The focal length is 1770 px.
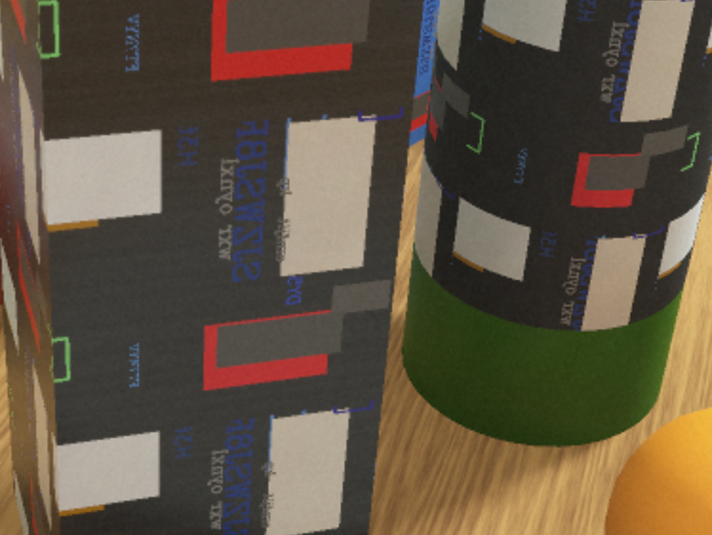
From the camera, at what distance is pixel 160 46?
304 millimetres

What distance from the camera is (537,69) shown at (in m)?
0.421

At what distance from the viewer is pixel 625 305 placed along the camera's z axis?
0.460 meters

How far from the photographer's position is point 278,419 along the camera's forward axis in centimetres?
36.1

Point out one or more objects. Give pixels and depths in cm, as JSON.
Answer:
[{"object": "box", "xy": [198, 204], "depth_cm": 32.5}]

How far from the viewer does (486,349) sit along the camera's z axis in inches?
18.53

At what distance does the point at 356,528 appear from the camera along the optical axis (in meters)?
0.386

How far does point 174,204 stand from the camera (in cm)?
32.3

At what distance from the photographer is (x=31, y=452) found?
397mm
